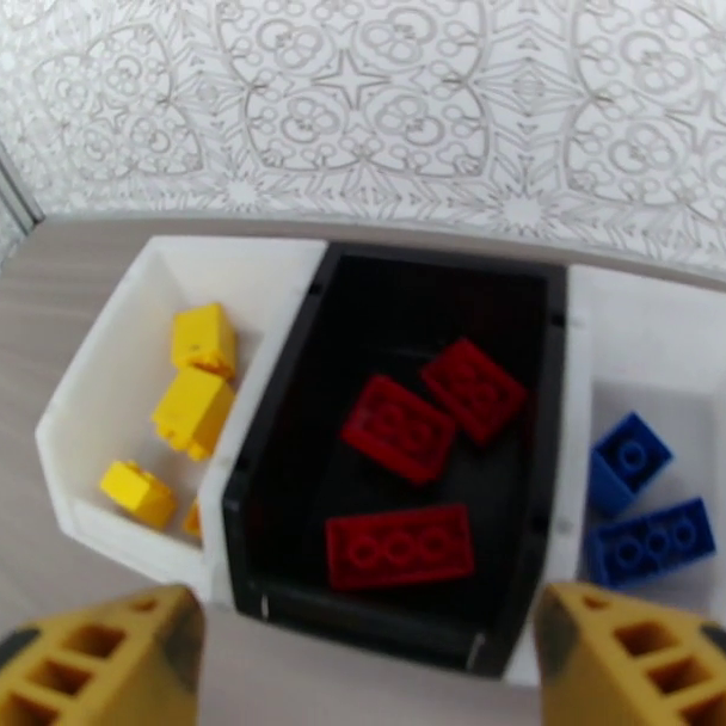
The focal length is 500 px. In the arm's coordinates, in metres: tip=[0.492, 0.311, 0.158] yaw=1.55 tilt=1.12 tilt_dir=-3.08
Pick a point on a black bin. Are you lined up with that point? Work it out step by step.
Black bin: pixel (428, 303)
Spot straight below the gripper: (424, 646)
Gap right in the image ≈ 0.012 m
Gap up in the image ≈ 0.162 m
Image right, in the arm's axes = (cos(yaw), sin(yaw)) = (cos(1.55), sin(1.55)) = (0.021, 1.000)
Image up, in the arm's axes = (-sin(yaw), cos(yaw)) = (-1.000, 0.021)
Move = gap right × image right + gap up × image up = 0.012 × (0.021, 1.000) + 0.162 × (-1.000, 0.021) = (-0.162, 0.015) m
Goal = tip + move = (0.492, 0.311) + (-0.162, 0.015) = (0.330, 0.326) m
Length of the move = √((-0.162)² + 0.015²) = 0.163 m
Lined up (within 0.02 m)? 0.163 ≥ 0.02, so no
